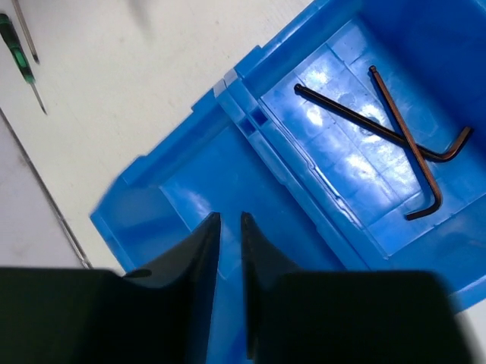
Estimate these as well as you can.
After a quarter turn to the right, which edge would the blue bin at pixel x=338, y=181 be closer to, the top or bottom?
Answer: Bottom.
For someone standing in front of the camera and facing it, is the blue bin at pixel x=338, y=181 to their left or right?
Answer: Left.
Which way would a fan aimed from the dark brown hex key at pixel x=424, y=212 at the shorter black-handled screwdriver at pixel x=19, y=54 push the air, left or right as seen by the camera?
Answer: Left.
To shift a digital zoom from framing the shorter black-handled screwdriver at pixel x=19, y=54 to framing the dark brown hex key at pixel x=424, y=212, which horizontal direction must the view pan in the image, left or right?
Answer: Right.
